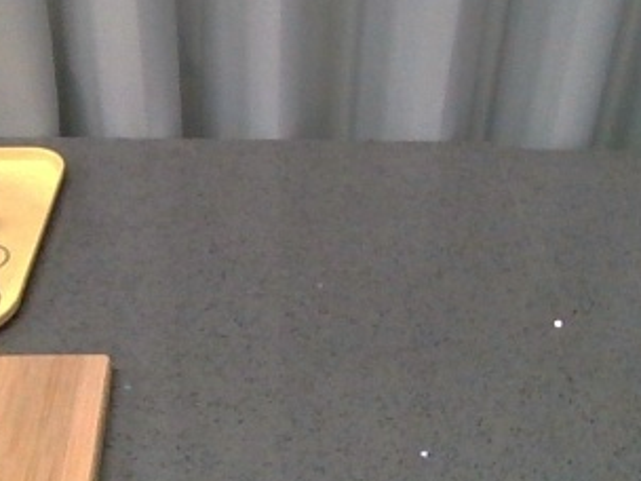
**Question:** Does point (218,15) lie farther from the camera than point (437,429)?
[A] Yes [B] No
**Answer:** A

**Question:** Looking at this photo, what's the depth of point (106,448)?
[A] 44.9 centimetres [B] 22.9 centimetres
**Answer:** A

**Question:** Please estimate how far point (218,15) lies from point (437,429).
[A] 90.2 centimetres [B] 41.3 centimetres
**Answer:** B

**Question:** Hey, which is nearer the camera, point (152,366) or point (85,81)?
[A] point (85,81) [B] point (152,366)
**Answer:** B

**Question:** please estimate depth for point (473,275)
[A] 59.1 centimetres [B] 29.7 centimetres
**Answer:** A

